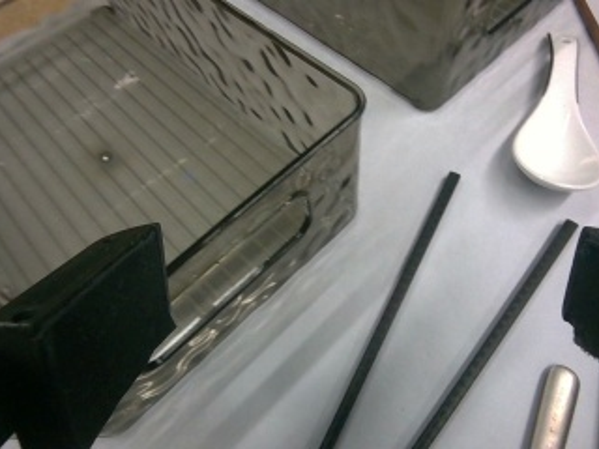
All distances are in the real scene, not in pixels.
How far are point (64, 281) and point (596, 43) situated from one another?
304 mm

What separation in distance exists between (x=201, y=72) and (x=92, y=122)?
0.072 metres

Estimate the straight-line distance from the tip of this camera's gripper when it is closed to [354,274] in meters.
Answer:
0.080

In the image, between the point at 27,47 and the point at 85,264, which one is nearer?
the point at 85,264

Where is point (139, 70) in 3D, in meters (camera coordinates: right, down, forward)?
(-0.103, -0.100, 0.269)

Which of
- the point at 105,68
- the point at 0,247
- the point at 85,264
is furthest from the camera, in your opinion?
the point at 105,68

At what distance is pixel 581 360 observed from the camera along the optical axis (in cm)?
16.1

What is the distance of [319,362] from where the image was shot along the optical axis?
17.4 cm

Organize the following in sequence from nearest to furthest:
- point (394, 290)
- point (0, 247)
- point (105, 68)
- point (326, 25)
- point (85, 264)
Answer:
point (85, 264), point (394, 290), point (0, 247), point (326, 25), point (105, 68)

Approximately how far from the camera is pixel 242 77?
210 millimetres

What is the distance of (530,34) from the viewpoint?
0.249 metres

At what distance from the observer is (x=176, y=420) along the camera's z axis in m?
0.171

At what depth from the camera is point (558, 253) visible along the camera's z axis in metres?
0.181

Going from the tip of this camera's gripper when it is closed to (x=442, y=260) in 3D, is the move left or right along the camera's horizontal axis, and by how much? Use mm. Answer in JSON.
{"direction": "right", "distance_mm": 50}

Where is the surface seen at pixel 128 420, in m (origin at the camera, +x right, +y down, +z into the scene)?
(-0.067, 0.077, 0.164)

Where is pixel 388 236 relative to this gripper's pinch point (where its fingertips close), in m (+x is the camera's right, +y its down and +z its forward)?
(0.026, -0.002, 0.085)

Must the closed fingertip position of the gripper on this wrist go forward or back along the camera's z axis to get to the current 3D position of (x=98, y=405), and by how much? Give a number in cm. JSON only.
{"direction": "back", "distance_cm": 4.6}

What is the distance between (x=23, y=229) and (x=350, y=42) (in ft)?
0.683

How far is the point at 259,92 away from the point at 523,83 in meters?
0.156

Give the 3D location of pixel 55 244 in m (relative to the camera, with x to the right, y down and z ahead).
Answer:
(-0.125, 0.010, 0.216)

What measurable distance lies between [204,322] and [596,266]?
0.419 feet

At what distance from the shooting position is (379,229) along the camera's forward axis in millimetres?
200

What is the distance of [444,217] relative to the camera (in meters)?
0.198

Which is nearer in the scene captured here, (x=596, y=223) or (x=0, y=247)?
(x=596, y=223)

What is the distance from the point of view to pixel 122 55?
0.278 metres

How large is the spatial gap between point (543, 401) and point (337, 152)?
0.128 m

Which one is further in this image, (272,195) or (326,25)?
(326,25)
